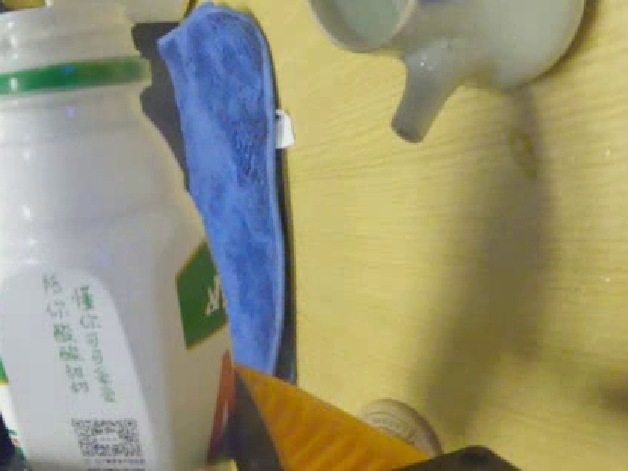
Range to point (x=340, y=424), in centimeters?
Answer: approx. 11.2 centimeters
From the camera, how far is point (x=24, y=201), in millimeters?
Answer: approx. 70 millimeters
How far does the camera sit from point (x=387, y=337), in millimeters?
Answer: approx. 291 millimeters
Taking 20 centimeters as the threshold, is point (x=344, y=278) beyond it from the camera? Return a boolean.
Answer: true
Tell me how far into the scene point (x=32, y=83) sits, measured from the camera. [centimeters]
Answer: approx. 6.6 centimeters
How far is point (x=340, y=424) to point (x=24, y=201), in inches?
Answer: approx. 3.6 inches
